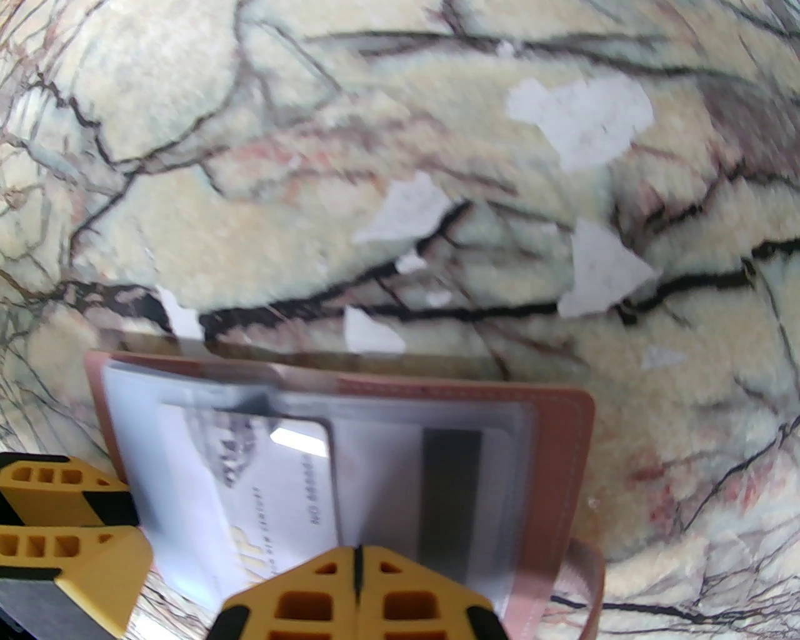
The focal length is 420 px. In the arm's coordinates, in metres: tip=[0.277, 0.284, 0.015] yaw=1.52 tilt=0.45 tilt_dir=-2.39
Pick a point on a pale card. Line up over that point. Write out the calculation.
Pale card: pixel (281, 495)
Spot straight below the gripper: (380, 519)
Gap right in the image ≈ -0.026 m
Gap up in the image ≈ 0.003 m
Image right, in the arm's axes = (cos(yaw), sin(yaw)) = (cos(1.52), sin(1.52)) = (0.051, 0.999)
Image up, in the arm's axes = (-sin(yaw), cos(yaw)) = (-0.999, 0.051)
Move = gap right · image right + gap up · image up = -0.026 · (0.051, 0.999) + 0.003 · (-0.999, 0.051) = (-0.004, -0.026) m
Goal = tip + move = (0.277, 0.284) + (-0.004, -0.026) = (0.273, 0.258) m
Length of the move = √((-0.004)² + (-0.026)²) = 0.026 m
Lined up before the move (within 0.02 m)? 0.026 ≥ 0.02, so no
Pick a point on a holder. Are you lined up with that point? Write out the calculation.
Holder: pixel (557, 450)
Spot straight below the gripper: (380, 519)
Gap right in the image ≈ 0.041 m
Gap up in the image ≈ 0.021 m
Image right, in the arm's axes = (cos(yaw), sin(yaw)) = (cos(1.52), sin(1.52)) = (0.051, 0.999)
Image up, in the arm's axes = (-sin(yaw), cos(yaw)) = (-0.999, 0.051)
Move = gap right · image right + gap up · image up = 0.041 · (0.051, 0.999) + 0.021 · (-0.999, 0.051) = (-0.019, 0.042) m
Goal = tip + move = (0.277, 0.284) + (-0.019, 0.042) = (0.258, 0.326) m
Length of the move = √((-0.019)² + 0.042²) = 0.046 m
Lined up (within 0.02 m)? 0.046 ≥ 0.02, so no
